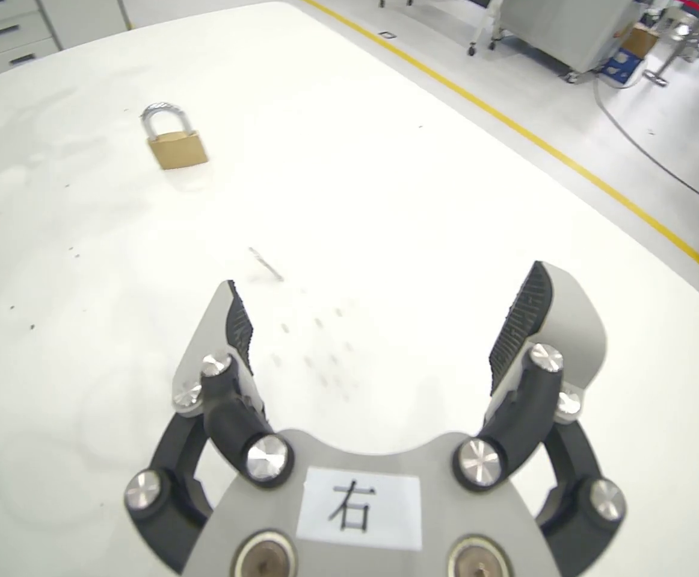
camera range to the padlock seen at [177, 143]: 0.261 m
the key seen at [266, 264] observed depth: 0.242 m
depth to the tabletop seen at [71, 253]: 0.233 m
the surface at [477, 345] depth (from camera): 0.227 m
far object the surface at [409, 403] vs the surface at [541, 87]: the surface at [541, 87]
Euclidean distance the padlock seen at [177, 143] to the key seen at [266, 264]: 0.151 m
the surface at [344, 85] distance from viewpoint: 0.375 m
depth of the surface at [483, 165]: 0.324 m
